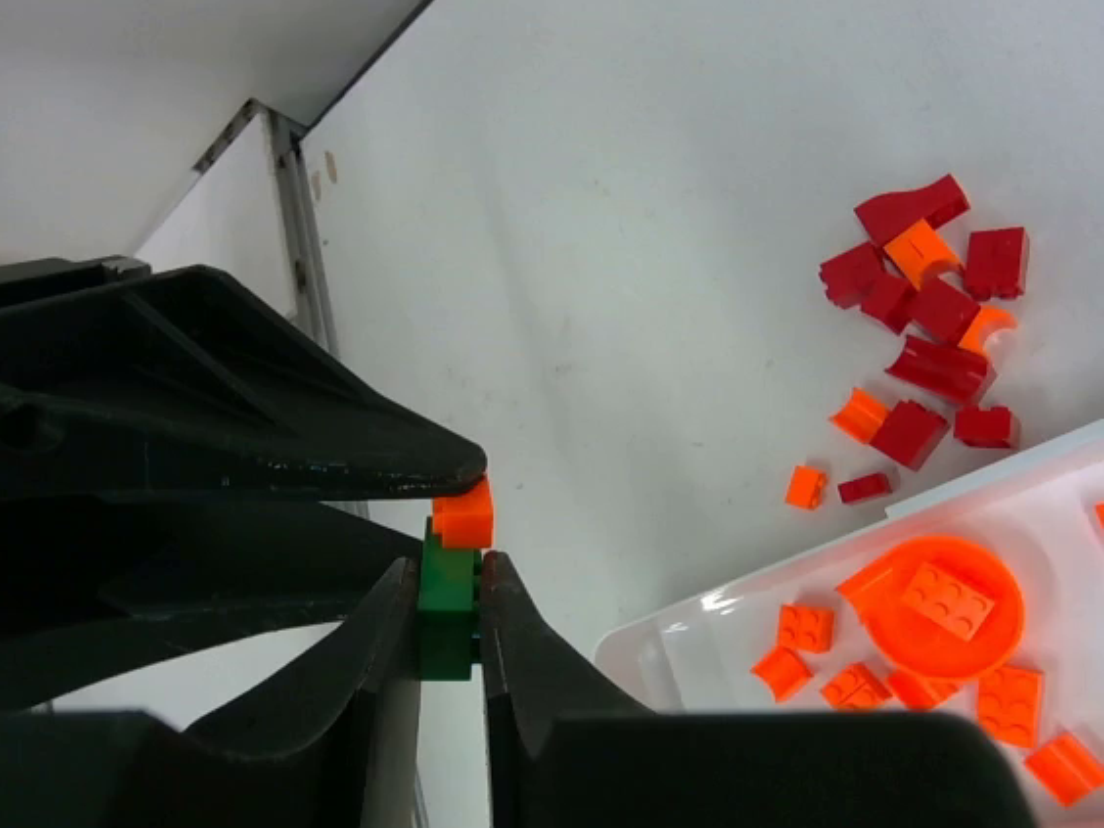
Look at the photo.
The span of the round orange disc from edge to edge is 4.7 cm.
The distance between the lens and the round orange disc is 25.7 cm.
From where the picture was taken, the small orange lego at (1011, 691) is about 24.3 cm away.
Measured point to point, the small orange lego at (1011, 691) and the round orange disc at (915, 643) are 3.0 cm apart.
